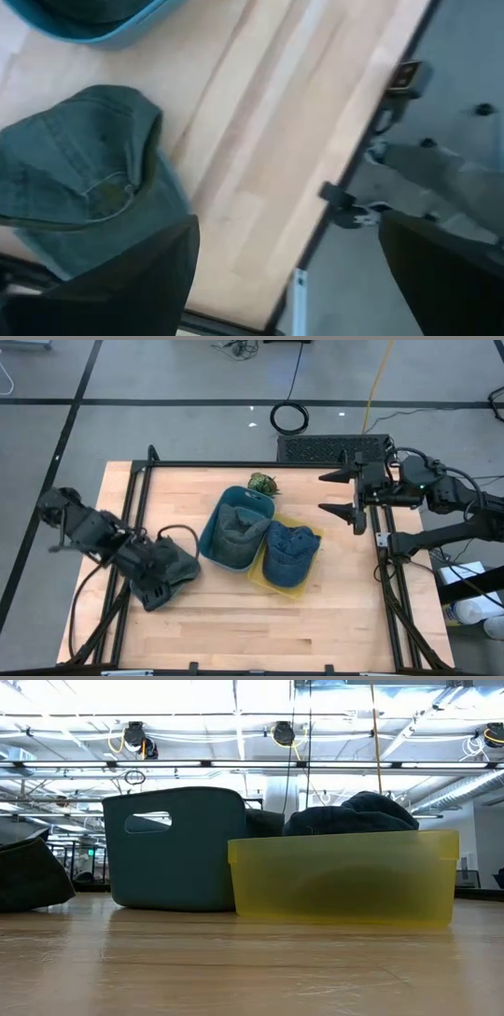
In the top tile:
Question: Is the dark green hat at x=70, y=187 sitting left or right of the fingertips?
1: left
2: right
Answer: 1

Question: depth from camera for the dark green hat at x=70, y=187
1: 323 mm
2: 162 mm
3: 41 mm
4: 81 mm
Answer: 1

